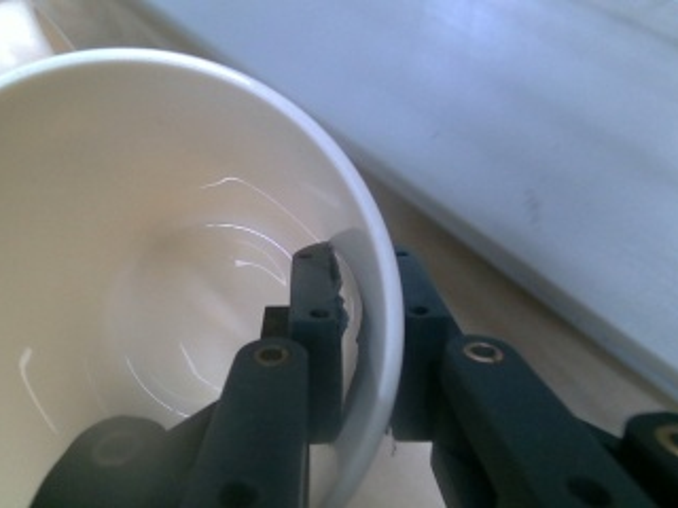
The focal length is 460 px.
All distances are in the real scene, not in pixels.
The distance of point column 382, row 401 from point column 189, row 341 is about 4.3 inches.
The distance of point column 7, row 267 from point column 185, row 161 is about 2.2 inches.
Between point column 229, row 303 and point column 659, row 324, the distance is 5.6 inches.
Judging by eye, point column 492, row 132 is 7.4 inches from the camera.
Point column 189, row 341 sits 6.5 inches from the camera.
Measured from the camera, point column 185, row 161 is 5.3 inches away.
